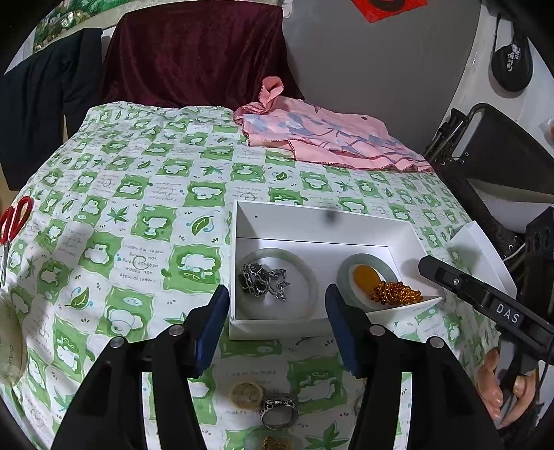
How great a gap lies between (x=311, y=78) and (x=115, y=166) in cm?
62.6

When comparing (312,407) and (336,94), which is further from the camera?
(336,94)

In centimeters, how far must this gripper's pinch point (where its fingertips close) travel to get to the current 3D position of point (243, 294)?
3.9

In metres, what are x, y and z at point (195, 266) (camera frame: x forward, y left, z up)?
(0.162, 0.066, -0.025)

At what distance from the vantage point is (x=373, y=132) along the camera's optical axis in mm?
563

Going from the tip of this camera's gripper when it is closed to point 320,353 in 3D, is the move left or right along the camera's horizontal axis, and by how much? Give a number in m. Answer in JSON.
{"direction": "right", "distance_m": 0.032}

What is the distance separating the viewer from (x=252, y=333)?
12.0 cm

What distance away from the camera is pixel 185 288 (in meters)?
0.15

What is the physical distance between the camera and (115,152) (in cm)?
24.0

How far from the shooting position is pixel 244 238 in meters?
0.19

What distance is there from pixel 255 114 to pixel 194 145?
0.545 ft

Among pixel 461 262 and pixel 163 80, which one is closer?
pixel 461 262

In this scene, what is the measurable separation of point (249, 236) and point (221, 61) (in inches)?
16.54

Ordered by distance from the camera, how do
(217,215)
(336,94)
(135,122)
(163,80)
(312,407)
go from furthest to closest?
(336,94), (163,80), (135,122), (217,215), (312,407)

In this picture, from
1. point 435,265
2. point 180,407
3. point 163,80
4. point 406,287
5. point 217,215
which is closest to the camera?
point 180,407

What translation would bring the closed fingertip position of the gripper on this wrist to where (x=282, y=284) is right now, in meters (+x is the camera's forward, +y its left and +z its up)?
(0.036, -0.003, -0.004)

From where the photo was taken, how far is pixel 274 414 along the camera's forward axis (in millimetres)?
102

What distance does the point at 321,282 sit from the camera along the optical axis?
0.18 m

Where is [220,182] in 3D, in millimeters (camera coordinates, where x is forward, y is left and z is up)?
(238, 68, 62)

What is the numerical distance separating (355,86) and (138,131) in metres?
0.67

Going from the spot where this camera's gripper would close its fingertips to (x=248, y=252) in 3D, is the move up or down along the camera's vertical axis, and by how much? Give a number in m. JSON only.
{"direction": "up", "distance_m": 0.020}

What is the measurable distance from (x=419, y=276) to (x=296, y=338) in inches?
5.51

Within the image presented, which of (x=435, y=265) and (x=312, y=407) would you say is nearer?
(x=312, y=407)

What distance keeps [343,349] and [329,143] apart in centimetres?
33.1

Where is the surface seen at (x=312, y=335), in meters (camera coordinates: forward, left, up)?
(0.146, -0.026, -0.075)

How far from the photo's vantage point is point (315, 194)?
0.879ft

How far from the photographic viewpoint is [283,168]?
0.29 meters
